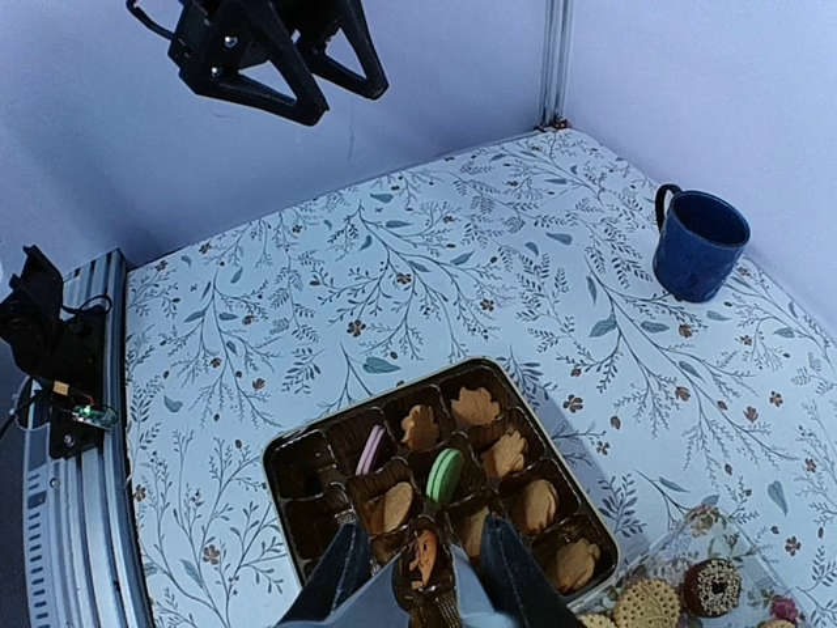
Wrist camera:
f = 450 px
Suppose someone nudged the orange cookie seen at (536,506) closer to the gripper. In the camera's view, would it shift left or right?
left
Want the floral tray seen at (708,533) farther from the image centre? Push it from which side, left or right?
left
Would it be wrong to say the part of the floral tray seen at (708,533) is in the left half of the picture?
yes
